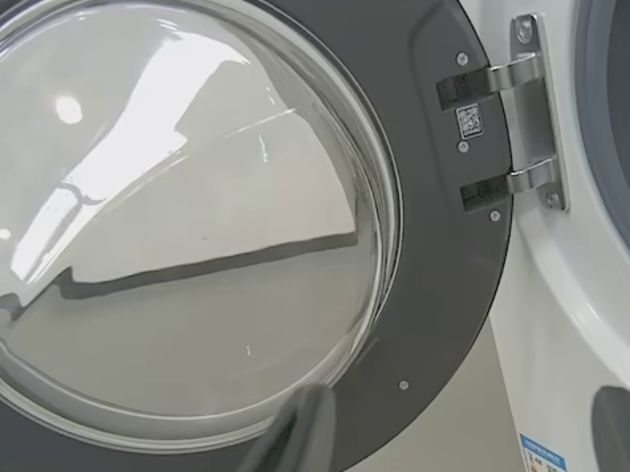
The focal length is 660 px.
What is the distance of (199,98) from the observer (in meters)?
0.378

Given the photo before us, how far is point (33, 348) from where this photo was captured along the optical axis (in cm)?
41.6

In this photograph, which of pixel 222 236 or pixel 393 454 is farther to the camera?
pixel 393 454

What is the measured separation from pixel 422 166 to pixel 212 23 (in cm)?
15.0

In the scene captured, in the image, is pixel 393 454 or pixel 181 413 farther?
pixel 393 454

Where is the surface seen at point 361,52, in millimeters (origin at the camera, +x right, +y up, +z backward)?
(29, 111, -405)

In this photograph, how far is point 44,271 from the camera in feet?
1.316

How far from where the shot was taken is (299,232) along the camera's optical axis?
1.347ft

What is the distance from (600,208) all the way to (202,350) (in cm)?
28.2

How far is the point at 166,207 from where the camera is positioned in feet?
1.291

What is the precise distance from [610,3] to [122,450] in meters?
0.420

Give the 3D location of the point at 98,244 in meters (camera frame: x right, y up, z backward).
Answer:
(-0.120, -0.006, -0.397)

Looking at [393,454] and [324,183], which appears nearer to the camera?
[324,183]

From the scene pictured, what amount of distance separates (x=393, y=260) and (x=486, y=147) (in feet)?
0.322

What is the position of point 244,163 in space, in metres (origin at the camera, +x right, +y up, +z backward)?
(-0.039, 0.041, -0.389)

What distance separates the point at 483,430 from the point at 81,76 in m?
0.654

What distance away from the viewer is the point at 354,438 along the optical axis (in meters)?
0.481

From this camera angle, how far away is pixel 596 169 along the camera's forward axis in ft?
1.352

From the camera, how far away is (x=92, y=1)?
0.380 m

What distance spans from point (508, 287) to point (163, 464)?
0.297m

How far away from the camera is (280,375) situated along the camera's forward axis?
458 mm
